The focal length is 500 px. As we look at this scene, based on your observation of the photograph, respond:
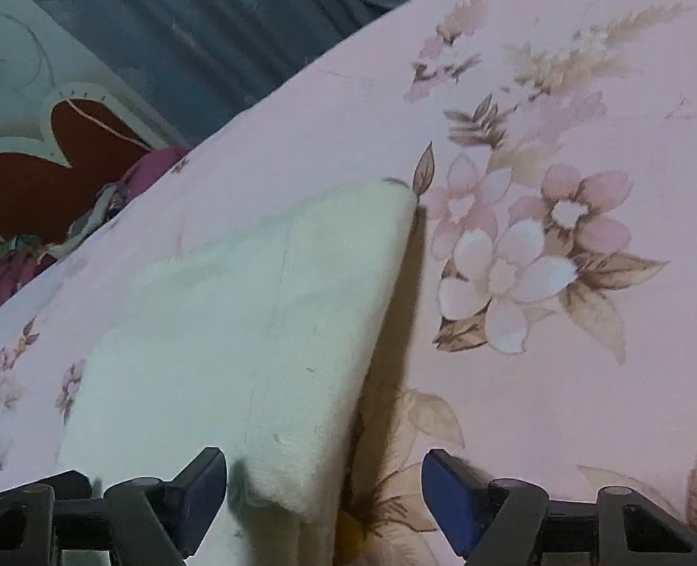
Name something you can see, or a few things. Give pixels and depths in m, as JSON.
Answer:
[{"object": "cloth", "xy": [223, 330], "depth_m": 0.187}]

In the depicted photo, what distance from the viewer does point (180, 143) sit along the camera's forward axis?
5.518ft

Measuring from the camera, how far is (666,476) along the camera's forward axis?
10.9 cm

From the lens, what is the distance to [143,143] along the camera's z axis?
5.483ft

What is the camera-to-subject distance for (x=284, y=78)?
4.802 ft

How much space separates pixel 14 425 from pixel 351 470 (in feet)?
1.400

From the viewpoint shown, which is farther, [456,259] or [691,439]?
[456,259]

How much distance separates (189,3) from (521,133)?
140.6 cm

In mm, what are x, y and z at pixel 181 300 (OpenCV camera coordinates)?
(-75, 7, 218)

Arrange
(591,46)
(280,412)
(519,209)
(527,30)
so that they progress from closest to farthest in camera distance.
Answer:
(280,412) < (519,209) < (591,46) < (527,30)

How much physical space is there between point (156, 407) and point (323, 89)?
295 mm

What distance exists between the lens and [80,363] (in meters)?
0.381

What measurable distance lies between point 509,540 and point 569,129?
0.192 m

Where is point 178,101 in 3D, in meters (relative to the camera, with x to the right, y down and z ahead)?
(-0.549, -0.609, 1.526)

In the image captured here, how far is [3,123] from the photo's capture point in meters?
1.593

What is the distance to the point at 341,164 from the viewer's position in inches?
11.97

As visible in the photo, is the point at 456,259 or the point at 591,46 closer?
the point at 456,259

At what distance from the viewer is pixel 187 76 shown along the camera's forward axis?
1452 mm
